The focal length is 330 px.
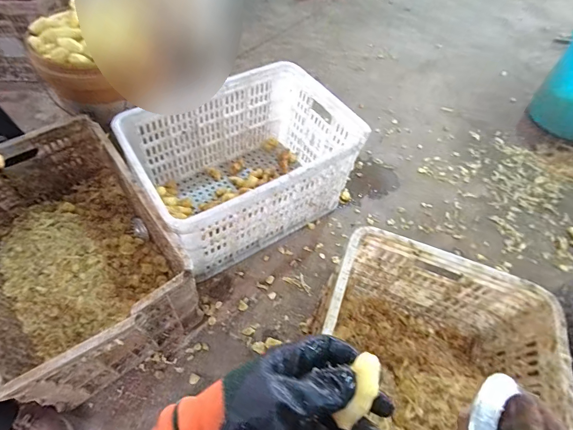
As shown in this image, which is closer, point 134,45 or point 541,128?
point 134,45

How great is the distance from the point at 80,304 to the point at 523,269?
109.8 centimetres

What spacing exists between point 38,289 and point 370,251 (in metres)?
0.696

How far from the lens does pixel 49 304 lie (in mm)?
645

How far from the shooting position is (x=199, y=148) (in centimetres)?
95.0

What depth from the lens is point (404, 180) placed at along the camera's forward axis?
1094 mm

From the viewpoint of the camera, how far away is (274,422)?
218mm

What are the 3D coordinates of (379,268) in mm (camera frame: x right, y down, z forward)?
(190, 112, 706)

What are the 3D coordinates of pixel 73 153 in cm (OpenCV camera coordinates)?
(-53.8, -15.5, 77.8)

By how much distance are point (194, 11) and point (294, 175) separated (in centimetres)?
105.0

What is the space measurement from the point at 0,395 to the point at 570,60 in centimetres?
164.9

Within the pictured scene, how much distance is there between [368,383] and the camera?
0.805ft

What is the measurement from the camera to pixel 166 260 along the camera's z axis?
772mm

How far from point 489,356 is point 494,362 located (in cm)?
1.8

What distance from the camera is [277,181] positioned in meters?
0.668

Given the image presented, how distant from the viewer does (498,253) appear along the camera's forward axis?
3.161 ft

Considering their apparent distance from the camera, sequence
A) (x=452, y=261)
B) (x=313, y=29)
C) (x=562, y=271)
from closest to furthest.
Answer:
(x=452, y=261), (x=562, y=271), (x=313, y=29)

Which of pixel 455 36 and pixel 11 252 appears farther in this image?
pixel 455 36

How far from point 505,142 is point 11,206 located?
1.525 meters

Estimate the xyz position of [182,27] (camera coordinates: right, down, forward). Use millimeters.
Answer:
(-428, -765, 1308)

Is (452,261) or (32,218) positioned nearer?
(452,261)

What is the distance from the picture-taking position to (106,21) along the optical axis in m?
0.711

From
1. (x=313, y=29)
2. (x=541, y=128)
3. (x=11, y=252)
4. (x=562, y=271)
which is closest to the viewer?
(x=11, y=252)
